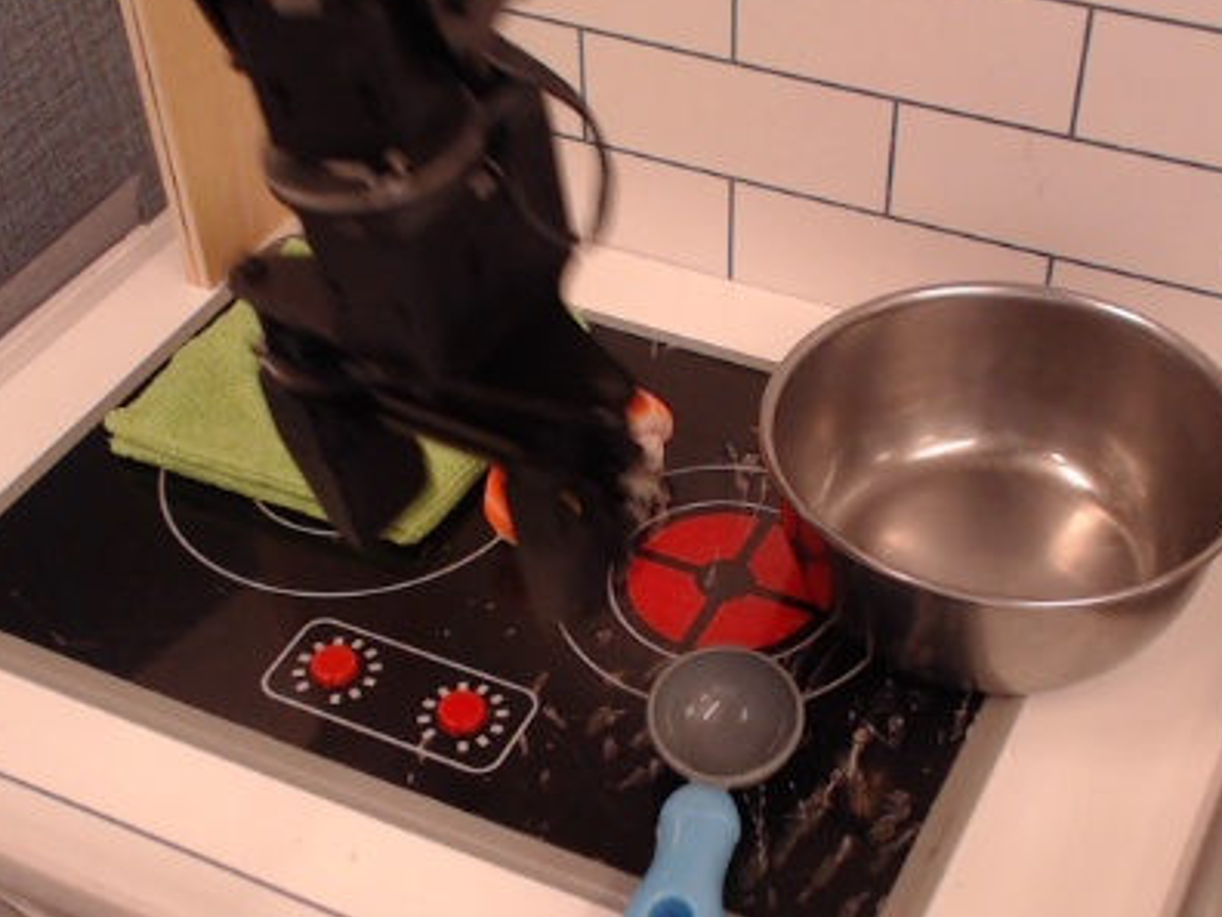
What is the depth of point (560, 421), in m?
0.362
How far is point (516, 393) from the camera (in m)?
0.352
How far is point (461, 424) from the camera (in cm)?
37.6
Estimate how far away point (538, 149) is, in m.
0.359
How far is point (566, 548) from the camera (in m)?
0.368
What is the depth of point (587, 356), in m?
0.357
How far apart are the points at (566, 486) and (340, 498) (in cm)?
7.4
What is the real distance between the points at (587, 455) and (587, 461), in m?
0.001
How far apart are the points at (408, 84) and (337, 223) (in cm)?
3.3
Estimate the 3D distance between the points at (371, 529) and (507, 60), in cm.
11.7
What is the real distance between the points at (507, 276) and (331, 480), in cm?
6.9
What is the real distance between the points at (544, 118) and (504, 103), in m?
0.014
